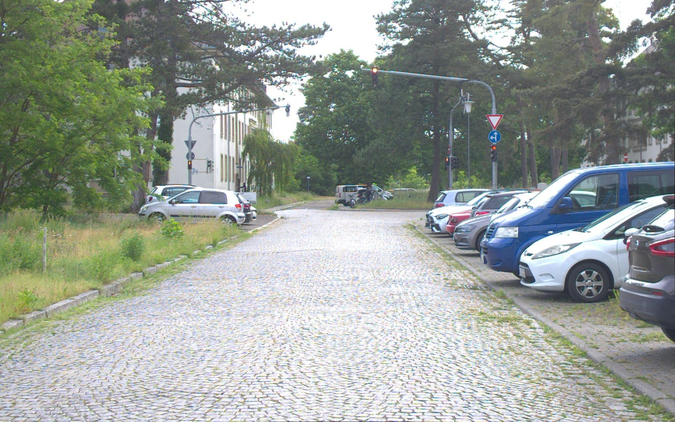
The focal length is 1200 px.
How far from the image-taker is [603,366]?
1105 centimetres

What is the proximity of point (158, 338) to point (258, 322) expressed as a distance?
1748mm

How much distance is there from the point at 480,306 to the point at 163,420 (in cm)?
886

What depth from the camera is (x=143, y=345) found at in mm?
11991

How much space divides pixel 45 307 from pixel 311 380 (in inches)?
260

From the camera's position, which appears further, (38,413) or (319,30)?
(319,30)

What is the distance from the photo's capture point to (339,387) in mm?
9025

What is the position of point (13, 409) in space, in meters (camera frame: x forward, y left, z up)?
(8.44, 2.25, -1.41)

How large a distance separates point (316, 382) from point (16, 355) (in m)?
3.79

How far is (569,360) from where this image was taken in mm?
11449

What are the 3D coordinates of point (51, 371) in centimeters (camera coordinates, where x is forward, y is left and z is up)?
(1036, 244, -140)

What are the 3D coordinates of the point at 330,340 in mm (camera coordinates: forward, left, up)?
(11993, 49, -1320)

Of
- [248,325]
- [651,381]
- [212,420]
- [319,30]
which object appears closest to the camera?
[212,420]

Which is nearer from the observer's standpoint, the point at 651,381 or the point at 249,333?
the point at 651,381

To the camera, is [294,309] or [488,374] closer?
[488,374]

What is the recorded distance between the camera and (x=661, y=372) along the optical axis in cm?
1053

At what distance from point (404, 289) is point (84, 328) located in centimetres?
625

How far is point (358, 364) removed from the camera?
10.4 metres

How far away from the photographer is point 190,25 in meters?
59.3

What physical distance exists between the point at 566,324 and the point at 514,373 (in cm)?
419

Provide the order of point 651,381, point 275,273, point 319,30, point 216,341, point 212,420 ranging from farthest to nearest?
point 319,30 → point 275,273 → point 216,341 → point 651,381 → point 212,420

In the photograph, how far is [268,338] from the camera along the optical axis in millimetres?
12221

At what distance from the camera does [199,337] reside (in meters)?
12.3
